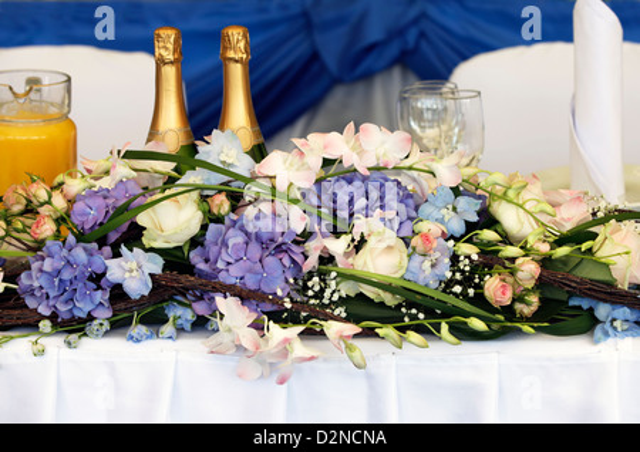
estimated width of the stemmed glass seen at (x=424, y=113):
6 centimetres
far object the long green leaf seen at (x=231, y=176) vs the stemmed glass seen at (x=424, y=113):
the stemmed glass
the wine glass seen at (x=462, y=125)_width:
6 centimetres
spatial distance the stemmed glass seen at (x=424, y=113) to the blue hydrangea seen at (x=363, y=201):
54 centimetres
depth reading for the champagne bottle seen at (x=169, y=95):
140 centimetres
